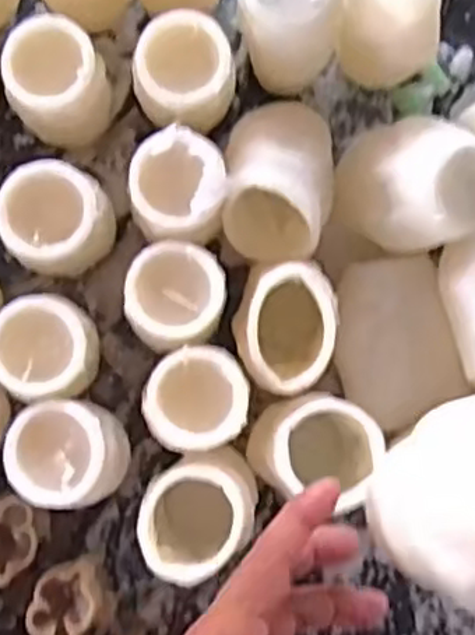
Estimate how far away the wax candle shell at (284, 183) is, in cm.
57.2
